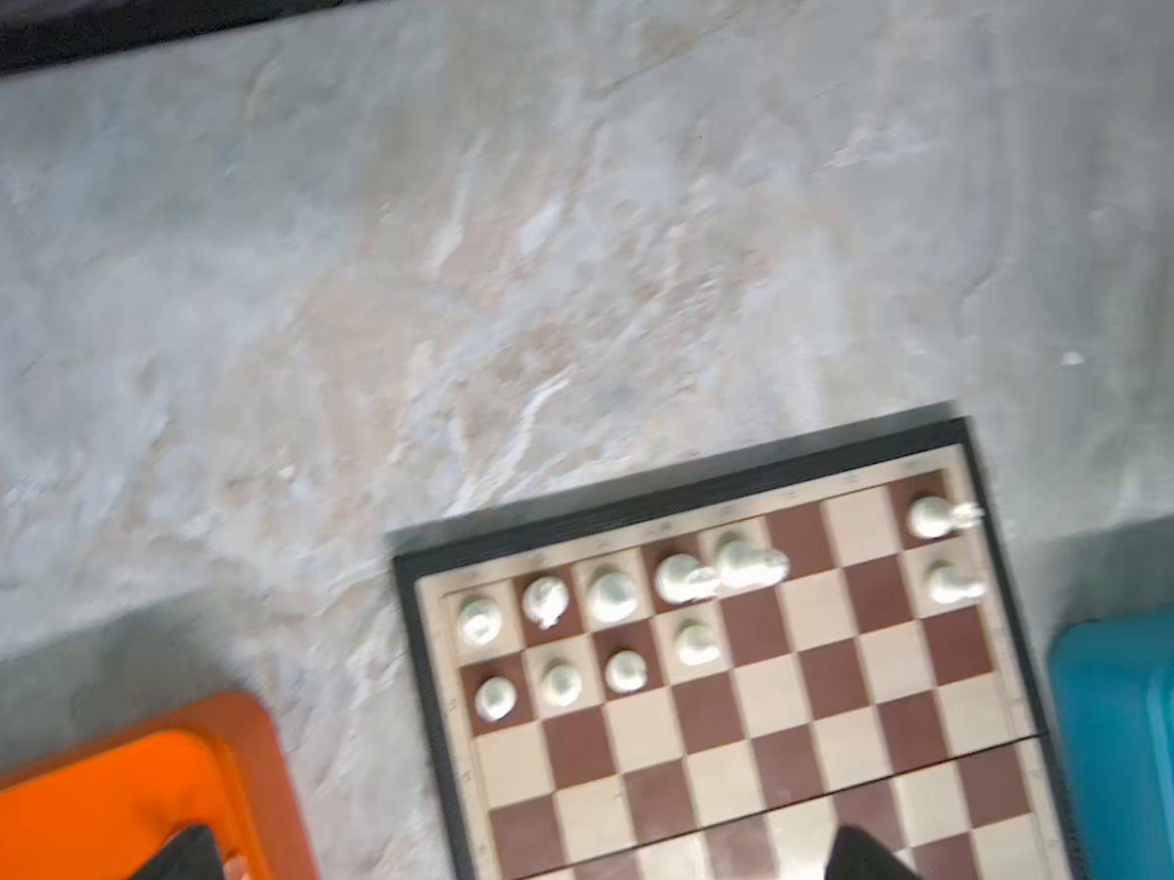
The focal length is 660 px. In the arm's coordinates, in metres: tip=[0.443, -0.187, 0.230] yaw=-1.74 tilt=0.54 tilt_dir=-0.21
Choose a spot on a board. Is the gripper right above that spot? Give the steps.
Board: pixel (646, 815)
Where the gripper would land: (505, 634)
Gap right in the picture ≈ 0.065 m
Gap up in the picture ≈ -0.077 m
Picture right, in the arm's axes = (cos(yaw), sin(yaw)) = (cos(-1.74), sin(-1.74)) = (-0.168, -0.986)
Picture up, in the arm's axes = (-sin(yaw), cos(yaw)) = (0.986, -0.168)
Move = gap right × picture right + gap up × picture up = 0.065 × (-0.168, -0.986) + (-0.077) × (0.986, -0.168) = (-0.087, -0.051) m
Goal = tip + move = (0.443, -0.187) + (-0.087, -0.051) = (0.356, -0.238) m
Length of the move = √((-0.087)² + (-0.051)²) = 0.101 m
Lined up (within 0.02 m)? 0.101 ≥ 0.02, so no
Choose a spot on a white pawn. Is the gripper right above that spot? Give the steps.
White pawn: pixel (937, 516)
Where the gripper would land: (505, 634)
Gap right in the picture ≈ 0.205 m
Gap up in the picture ≈ 0.049 m
Picture right, in the arm's axes = (cos(yaw), sin(yaw)) = (cos(-1.74), sin(-1.74)) = (-0.168, -0.986)
Picture up, in the arm's axes = (-sin(yaw), cos(yaw)) = (0.986, -0.168)
Move = gap right × picture right + gap up × picture up = 0.205 × (-0.168, -0.986) + 0.049 × (0.986, -0.168) = (0.014, -0.210) m
Goal = tip + move = (0.443, -0.187) + (0.014, -0.210) = (0.457, -0.397) m
Length of the move = √(0.014² + (-0.210)²) = 0.210 m
Lined up (within 0.02 m)? 0.210 ≥ 0.02, so no
